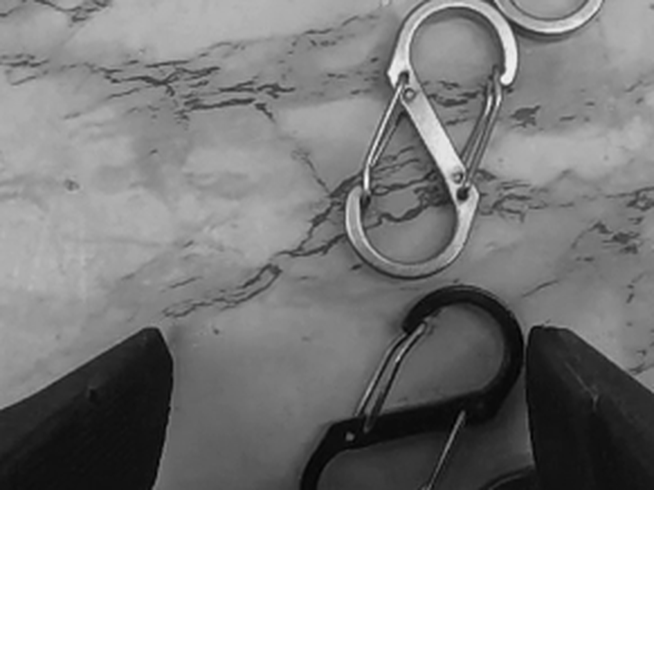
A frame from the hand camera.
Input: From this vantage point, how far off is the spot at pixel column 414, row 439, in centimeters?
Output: about 15.5 cm
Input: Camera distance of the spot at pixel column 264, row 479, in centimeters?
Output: about 15.4 cm
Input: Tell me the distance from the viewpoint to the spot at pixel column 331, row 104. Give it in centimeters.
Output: about 15.7 cm
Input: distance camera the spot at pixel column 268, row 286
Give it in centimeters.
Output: about 15.6 cm
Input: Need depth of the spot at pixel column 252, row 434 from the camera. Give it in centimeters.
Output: about 15.5 cm
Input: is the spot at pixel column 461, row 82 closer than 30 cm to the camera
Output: yes
